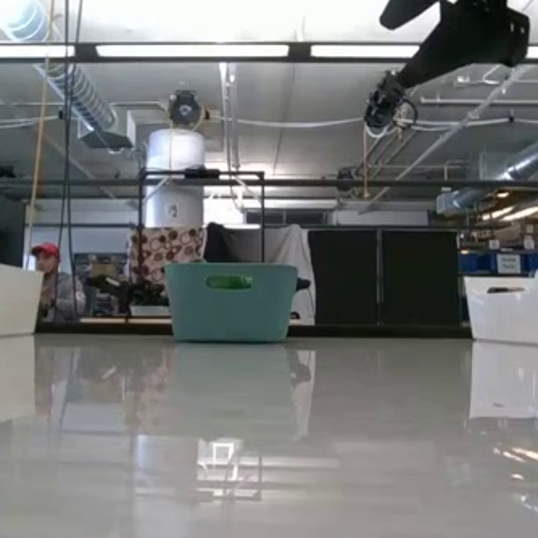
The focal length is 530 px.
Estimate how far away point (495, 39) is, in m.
0.352
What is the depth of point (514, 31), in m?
0.379
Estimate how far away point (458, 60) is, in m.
0.355
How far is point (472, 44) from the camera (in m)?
0.356
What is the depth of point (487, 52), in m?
0.358
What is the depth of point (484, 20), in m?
0.364
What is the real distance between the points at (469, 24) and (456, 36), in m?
0.012
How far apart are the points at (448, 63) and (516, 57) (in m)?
0.063
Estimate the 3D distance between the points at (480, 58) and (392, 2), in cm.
9.6
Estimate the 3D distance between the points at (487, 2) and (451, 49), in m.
0.039
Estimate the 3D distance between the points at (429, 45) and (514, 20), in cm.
6.4
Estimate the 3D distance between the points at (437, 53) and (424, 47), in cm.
1.1
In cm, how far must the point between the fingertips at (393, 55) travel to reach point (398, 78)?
3.0
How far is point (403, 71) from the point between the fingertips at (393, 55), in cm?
3.1
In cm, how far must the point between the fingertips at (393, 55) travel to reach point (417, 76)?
3.2
